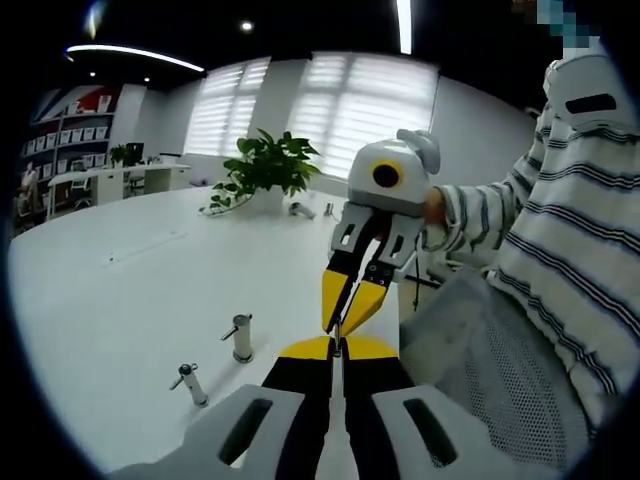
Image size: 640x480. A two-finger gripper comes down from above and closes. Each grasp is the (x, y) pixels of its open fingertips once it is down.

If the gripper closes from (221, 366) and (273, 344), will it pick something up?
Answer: No

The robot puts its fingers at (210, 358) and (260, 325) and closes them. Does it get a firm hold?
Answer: Yes

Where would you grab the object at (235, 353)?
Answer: [[229, 322], [254, 357]]

